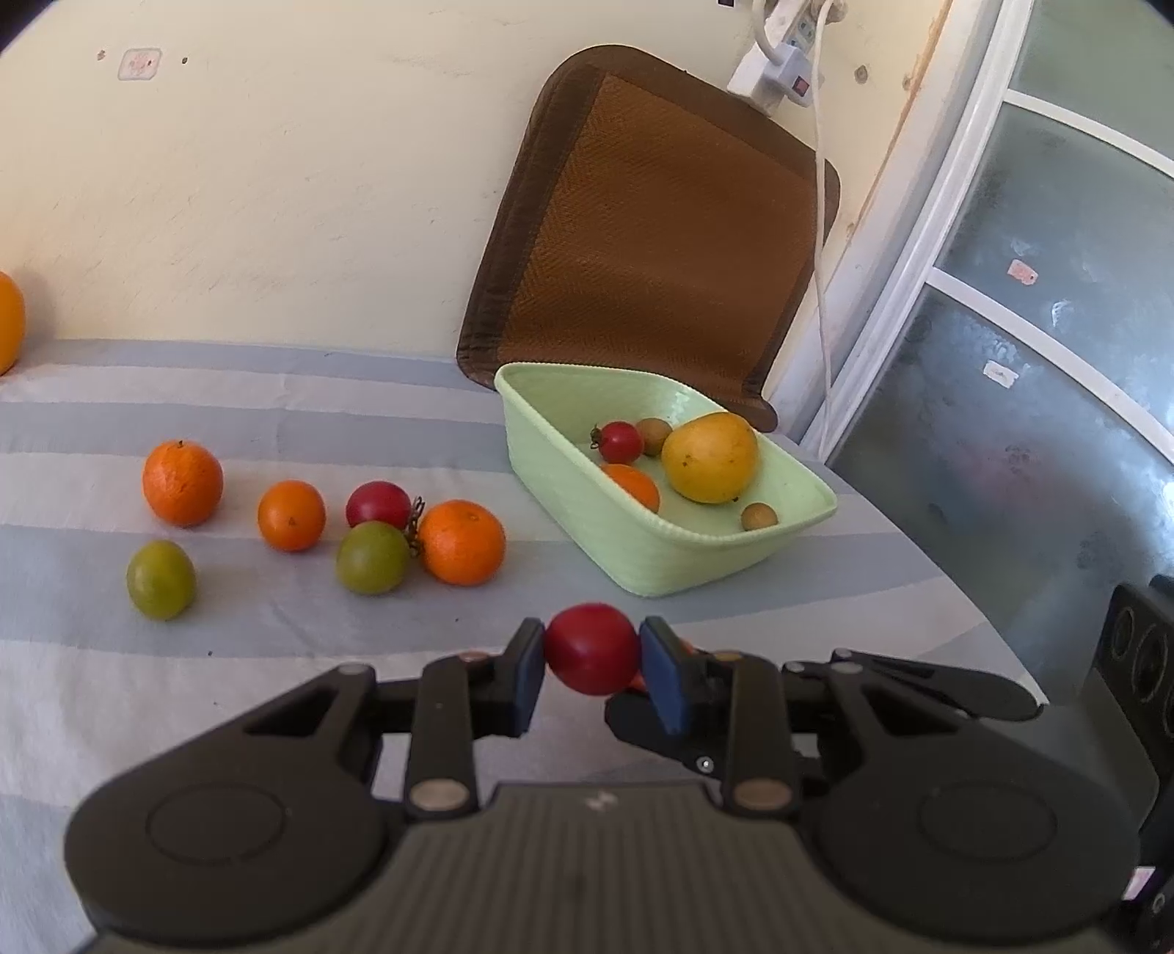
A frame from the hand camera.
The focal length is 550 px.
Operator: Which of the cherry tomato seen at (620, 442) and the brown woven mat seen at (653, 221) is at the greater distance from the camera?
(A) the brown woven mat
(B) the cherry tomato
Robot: (A) the brown woven mat
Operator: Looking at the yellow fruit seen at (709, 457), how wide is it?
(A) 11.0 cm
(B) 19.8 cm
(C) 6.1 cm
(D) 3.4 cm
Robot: (C) 6.1 cm
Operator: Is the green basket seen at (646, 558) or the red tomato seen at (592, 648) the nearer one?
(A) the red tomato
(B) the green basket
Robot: (A) the red tomato
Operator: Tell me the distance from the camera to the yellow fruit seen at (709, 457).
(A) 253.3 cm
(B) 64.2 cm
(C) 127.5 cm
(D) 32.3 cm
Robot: (D) 32.3 cm
